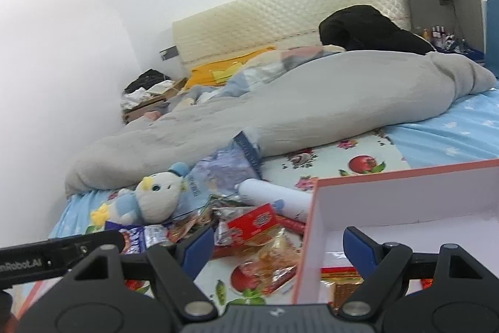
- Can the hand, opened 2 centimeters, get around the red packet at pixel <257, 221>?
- no
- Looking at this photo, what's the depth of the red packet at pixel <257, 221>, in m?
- around 0.472 meters
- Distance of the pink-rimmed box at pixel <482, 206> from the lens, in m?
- around 0.376 meters
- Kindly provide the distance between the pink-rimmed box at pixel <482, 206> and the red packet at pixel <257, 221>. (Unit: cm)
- around 41.6 centimeters
